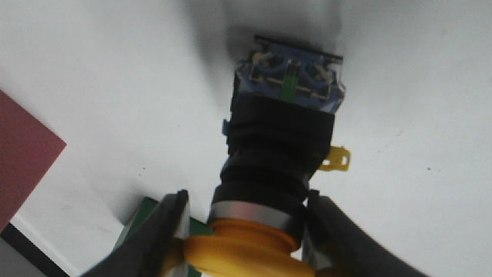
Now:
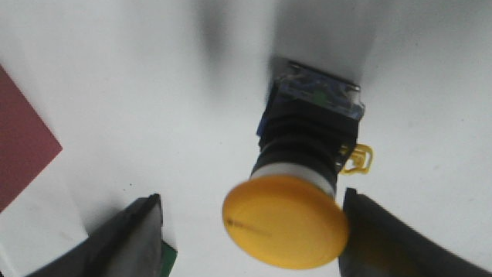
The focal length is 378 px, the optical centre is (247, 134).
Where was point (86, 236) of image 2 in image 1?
[122, 226]
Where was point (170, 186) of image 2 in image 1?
[180, 165]
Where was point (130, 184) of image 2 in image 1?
[143, 167]
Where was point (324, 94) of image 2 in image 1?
moved
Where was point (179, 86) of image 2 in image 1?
[153, 48]
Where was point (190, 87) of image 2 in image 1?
[165, 47]
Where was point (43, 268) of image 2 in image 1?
on the gripper
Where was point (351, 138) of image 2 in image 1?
moved
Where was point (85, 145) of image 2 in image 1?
[86, 135]
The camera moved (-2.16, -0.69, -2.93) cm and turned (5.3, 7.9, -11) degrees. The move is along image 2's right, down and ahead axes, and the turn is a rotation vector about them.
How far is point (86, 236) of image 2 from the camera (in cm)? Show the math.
In image 1: (122, 226)
Lens distortion: small
Corrected for the turn = (122, 226) rotated by (-5.3, -7.9, 11) degrees = (37, 237)
Shift in x = 37 − 86 = -49 px
Pixels from centre = 37 − 247 = -210 px
Depth = (focal length × move right − pixels from centre × move ahead) / shift = (378 × (-2.16) − (-210) × (-2.93)) / (-49) = (-816.48 − 615.3) / (-49) = -1431.78 / (-49) = 29.2 cm
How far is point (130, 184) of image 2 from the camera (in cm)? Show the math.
In image 1: (143, 167)
Lens distortion: small
Corrected for the turn = (143, 167) rotated by (-5.3, -7.9, 11) degrees = (75, 178)
Shift in x = 75 − 130 = -55 px
Pixels from centre = 75 − 247 = -172 px
Depth = (focal length × move right − pixels from centre × move ahead) / shift = (378 × (-2.16) − (-172) × (-2.93)) / (-55) = (-816.48 − 503.96) / (-55) = -1320.44 / (-55) = 24.0 cm
